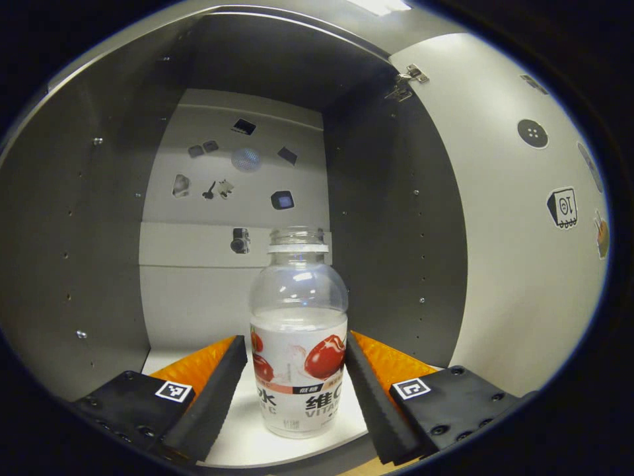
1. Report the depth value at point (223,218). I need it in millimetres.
295
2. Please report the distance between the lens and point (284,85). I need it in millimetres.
344
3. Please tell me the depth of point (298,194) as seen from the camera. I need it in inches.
14.7
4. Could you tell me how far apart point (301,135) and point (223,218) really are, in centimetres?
27.1
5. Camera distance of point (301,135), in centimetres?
41.0
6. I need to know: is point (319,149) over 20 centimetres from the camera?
Yes
